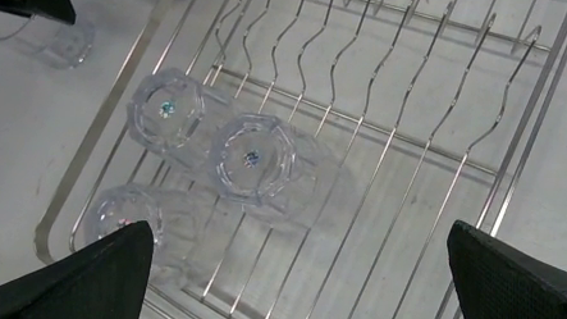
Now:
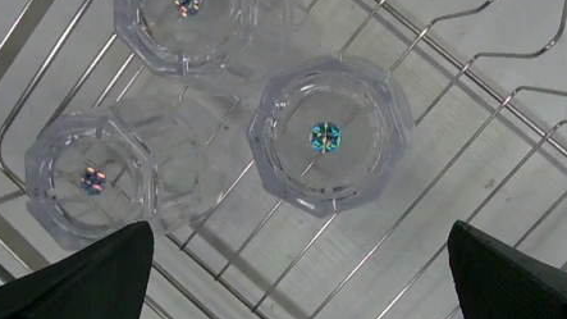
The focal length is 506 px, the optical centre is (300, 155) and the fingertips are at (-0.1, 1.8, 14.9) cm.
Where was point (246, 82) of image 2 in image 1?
[208, 149]
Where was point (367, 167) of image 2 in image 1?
[278, 167]
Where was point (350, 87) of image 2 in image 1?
[260, 127]
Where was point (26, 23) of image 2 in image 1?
[84, 150]
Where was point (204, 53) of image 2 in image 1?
[179, 135]
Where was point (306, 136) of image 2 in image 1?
[242, 162]
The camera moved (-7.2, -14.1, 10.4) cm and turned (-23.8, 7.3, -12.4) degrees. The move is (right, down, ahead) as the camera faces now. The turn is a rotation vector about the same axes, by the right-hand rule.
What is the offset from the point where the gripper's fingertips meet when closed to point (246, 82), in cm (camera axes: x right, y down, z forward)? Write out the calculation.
Same point in image 1: (208, 149)
Lens distortion: small
Without the rotation = (208, 149) rotated by (23.8, -7.3, 12.4) degrees = (154, -110)
Shift in y = -110 − 82 = -192 px
Pixels from centre = -110 − 155 = -265 px
Depth = (focal length × move down − pixels from centre × move ahead) / shift = (506 × (-14.1) − (-265) × 10.4) / (-192) = (-7134.6 − (-2756)) / (-192) = -4378.6 / (-192) = 22.8 cm
Right of the camera = (x − centre x) × depth / focal length = (246 − 300) × 22.8 / 506 = -2.4 cm
Down from the camera = (y − centre y) × depth / focal length = (82 − 155) × 22.8 / 506 = -3.3 cm
Offset = (right, down, depth) − fingertips = (-2.4, -3.3, 22.8) − (-0.1, 1.8, 14.9) = (-2.3, -5.1, 7.9) cm
If I closed now, would that point be between the fingertips? no
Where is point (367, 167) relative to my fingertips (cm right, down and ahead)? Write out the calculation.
Same point in image 1: (278, 167)
Lens distortion: small
Without the rotation = (278, 167) rotated by (23.8, -7.3, 12.4) degrees = (230, -67)
Shift in y = -67 − 167 = -234 px
Pixels from centre = -67 − 155 = -222 px
Depth = (focal length × move down − pixels from centre × move ahead) / shift = (506 × (-14.1) − (-222) × 10.4) / (-234) = (-7134.6 − (-2308.8)) / (-234) = -4825.8 / (-234) = 20.6 cm
Right of the camera = (x − centre x) × depth / focal length = (367 − 300) × 20.6 / 506 = 2.7 cm
Down from the camera = (y − centre y) × depth / focal length = (167 − 155) × 20.6 / 506 = 0.5 cm
Offset = (right, down, depth) − fingertips = (2.7, 0.5, 20.6) − (-0.1, 1.8, 14.9) = (2.8, -1.3, 5.7) cm
If I closed now, would that point be between the fingertips? no
